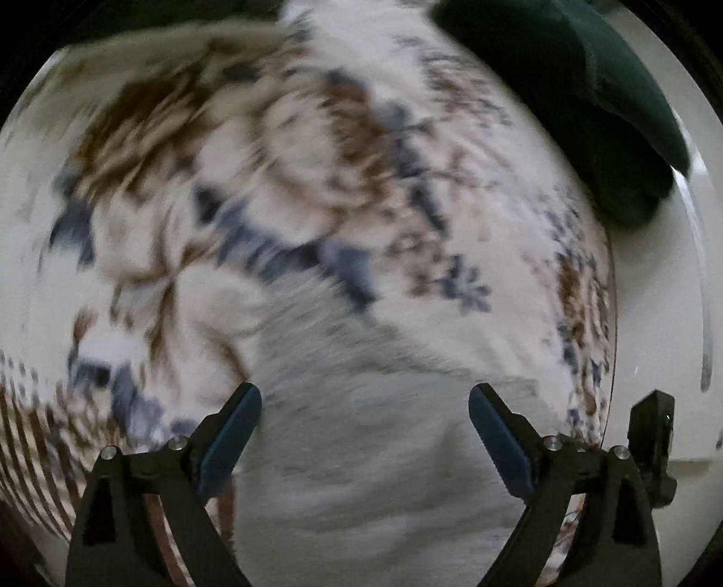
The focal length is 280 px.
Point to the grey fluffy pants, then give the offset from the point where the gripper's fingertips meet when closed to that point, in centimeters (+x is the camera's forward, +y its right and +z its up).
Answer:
(384,451), offset (6.4, 1.6, -7.9)

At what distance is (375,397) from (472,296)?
0.140 metres

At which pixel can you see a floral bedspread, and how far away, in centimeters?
[294,190], 20.0 centimeters

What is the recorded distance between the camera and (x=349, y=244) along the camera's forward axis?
215 millimetres

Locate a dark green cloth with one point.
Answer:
[564,90]

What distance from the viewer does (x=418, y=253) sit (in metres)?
0.242

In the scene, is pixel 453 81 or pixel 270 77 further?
pixel 453 81

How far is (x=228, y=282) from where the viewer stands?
17.5 centimetres

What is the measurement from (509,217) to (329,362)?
0.288m

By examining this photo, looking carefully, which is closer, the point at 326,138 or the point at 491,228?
the point at 326,138

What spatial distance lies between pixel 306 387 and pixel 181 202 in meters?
0.164

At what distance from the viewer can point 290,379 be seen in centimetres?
18.6

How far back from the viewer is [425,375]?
0.751 ft

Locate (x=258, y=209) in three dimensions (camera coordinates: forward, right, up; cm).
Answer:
(18.7, -7.8, 7.1)

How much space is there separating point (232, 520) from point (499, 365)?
292 mm

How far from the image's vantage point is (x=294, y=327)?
19.2 cm

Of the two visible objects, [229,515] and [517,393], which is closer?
[229,515]

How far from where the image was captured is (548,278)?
0.337 meters

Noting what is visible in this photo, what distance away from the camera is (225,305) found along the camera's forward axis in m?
0.173

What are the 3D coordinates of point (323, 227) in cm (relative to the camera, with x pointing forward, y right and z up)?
(20.7, -3.1, 6.0)
